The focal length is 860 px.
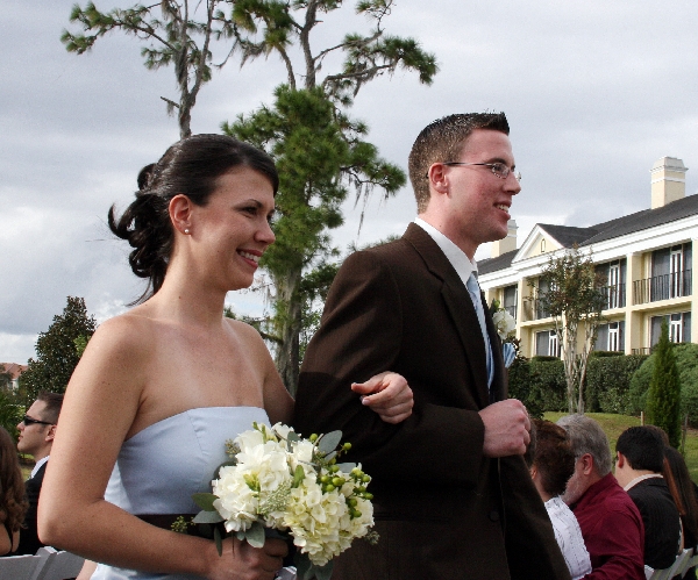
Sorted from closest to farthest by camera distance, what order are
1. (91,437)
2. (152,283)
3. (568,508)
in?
(91,437) < (152,283) < (568,508)

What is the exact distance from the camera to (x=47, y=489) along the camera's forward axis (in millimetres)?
2100

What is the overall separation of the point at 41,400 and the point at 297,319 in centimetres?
956

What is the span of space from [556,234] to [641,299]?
22.1 ft

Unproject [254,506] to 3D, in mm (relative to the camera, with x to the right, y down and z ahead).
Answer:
(-233, 532, 2104)

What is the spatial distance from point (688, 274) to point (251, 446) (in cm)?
3622

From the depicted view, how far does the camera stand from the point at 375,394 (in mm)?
2516

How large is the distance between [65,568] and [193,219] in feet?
9.06

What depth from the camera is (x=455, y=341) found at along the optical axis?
2914 millimetres

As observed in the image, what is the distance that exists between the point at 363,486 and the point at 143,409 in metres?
0.62

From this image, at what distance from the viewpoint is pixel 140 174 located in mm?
2826

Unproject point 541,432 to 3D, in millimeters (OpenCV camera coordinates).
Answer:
(1061, 788, 4715)

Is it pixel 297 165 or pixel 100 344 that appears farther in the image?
pixel 297 165

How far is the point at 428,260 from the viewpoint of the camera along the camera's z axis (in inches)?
119

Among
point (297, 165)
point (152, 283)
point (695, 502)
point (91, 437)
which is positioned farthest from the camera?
point (297, 165)

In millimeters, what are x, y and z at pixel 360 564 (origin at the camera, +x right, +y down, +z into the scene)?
(36, 890, 2775)

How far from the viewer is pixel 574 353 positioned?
109 ft

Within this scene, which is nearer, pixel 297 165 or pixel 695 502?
pixel 695 502

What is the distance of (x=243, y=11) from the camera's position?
1798 centimetres

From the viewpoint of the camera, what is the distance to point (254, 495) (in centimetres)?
211

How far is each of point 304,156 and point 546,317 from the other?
101 feet

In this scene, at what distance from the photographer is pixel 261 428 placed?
7.41 ft

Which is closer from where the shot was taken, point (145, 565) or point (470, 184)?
point (145, 565)
